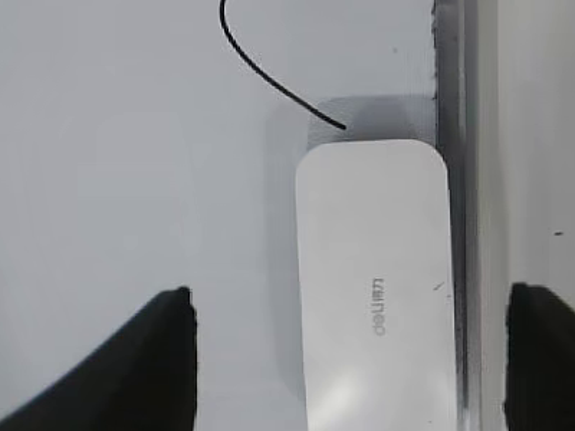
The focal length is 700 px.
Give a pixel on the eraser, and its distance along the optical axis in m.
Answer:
(374, 298), 0.282 m

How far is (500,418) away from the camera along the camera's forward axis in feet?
1.053

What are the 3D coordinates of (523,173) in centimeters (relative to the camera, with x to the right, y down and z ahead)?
(10.5, -1.9, 30.5)

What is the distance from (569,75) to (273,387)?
0.190 m

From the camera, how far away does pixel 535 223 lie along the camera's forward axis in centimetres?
30.7

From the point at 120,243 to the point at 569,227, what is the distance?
0.200m

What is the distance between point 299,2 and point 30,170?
0.137m

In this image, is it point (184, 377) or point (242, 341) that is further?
point (242, 341)

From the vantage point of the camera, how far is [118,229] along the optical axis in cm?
31.9

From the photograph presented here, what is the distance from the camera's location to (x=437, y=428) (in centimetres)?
28.6

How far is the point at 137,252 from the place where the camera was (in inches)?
12.58

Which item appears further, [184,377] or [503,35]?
[503,35]

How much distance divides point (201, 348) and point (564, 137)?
18.6cm

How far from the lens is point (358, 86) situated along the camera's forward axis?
302 millimetres

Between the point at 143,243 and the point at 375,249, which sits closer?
the point at 375,249

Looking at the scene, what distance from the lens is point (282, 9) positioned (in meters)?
0.300

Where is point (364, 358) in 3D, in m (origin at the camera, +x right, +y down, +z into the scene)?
(0.031, 0.058, 0.285)

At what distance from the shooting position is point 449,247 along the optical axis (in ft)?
0.912
